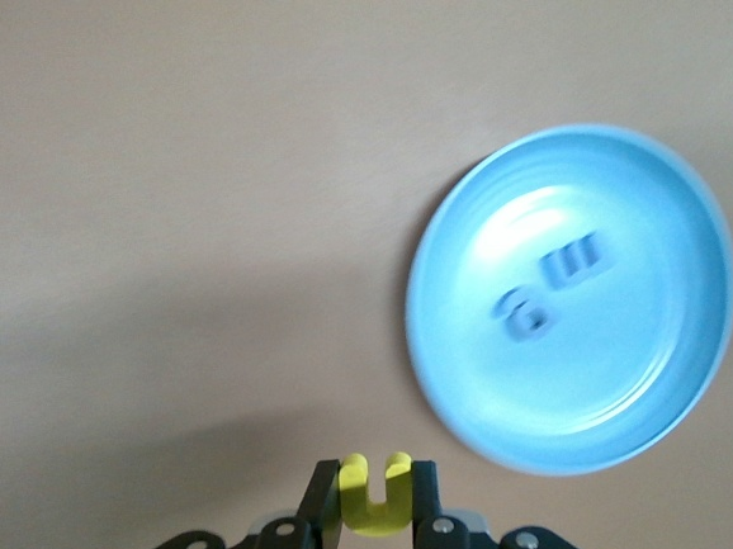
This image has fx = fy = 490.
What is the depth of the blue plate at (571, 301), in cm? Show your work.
Real size ≈ 19.7 cm
Edges: (570, 126), (570, 473)
Size in the image = 473 - 126 = 347 px
Distance from the camera = focal length * real size / size in the image = 490 * 19.7 / 347 = 27.8 cm
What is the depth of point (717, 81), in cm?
30.1
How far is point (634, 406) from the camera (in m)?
0.304
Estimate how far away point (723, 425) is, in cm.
33.2
